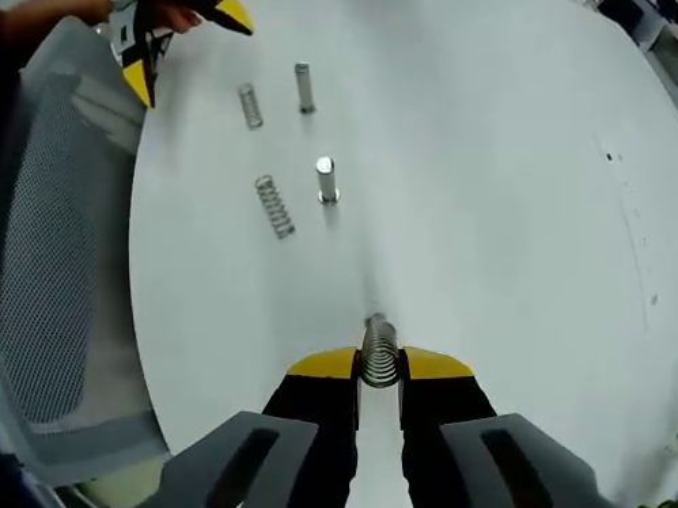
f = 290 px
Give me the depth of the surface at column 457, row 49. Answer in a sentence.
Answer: Looking through the camera, the surface at column 457, row 49 is about 27.2 cm away.
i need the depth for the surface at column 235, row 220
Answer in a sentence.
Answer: The z-distance from the camera to the surface at column 235, row 220 is 23.1 cm.
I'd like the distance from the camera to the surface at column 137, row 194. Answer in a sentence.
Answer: The surface at column 137, row 194 has a depth from the camera of 24.0 cm.
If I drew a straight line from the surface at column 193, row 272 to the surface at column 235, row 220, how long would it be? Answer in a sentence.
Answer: The segment joining the surface at column 193, row 272 and the surface at column 235, row 220 has a length of 5.8 cm.
